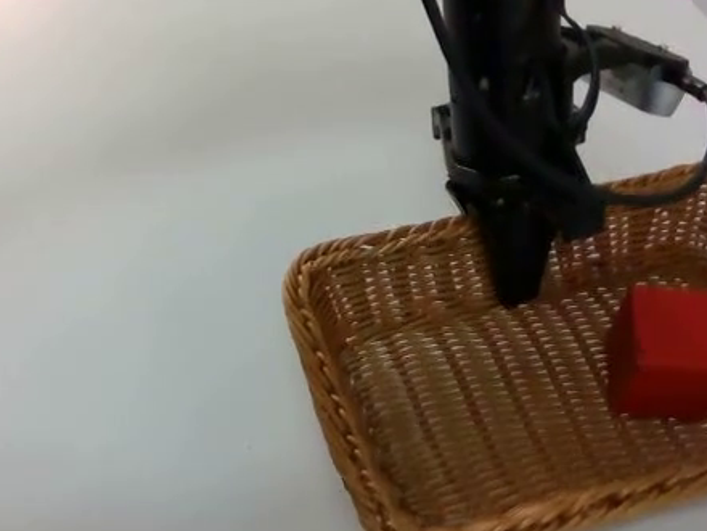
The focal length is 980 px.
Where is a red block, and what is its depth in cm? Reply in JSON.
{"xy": [672, 358], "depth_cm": 53.3}
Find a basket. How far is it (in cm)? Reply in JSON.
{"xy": [479, 446], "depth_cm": 55.6}
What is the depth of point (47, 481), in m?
0.528
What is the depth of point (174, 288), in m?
0.605
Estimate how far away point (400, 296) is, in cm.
57.4
